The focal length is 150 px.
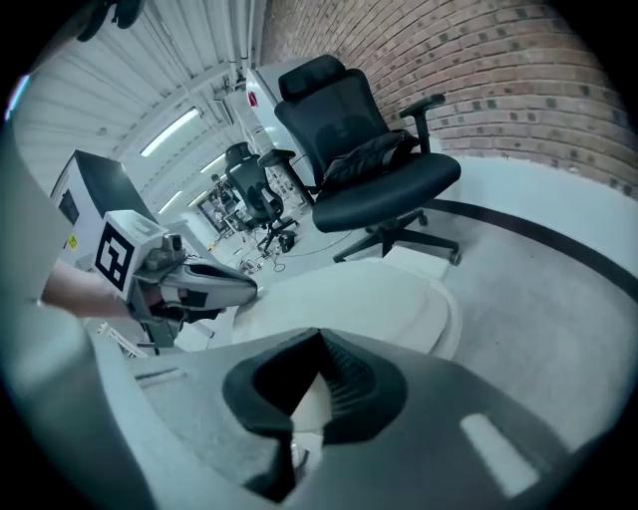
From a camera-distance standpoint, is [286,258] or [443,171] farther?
[286,258]

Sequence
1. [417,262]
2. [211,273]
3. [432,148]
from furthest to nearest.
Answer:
[432,148], [417,262], [211,273]

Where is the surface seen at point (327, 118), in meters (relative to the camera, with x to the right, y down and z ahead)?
(0.038, -0.687, 0.601)

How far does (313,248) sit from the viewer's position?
4.276 feet

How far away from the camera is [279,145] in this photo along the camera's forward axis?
117.6cm

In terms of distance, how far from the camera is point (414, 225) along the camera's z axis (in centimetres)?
88.5

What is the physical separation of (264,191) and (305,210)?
3.306 feet

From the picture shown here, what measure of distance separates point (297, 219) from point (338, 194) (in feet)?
5.684

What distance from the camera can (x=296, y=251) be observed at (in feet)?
4.651

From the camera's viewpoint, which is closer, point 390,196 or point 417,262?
point 417,262

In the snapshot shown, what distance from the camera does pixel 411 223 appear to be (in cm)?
91.1

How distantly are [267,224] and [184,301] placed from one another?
5.858ft

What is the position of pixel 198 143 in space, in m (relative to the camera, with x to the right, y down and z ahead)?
(-3.118, -2.861, 2.714)

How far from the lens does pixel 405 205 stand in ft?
1.200

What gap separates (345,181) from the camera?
56.9 centimetres

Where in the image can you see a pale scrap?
[305,403]

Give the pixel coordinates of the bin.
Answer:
(369,299)

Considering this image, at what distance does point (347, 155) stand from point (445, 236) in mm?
681

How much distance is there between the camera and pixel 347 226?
43.4 centimetres
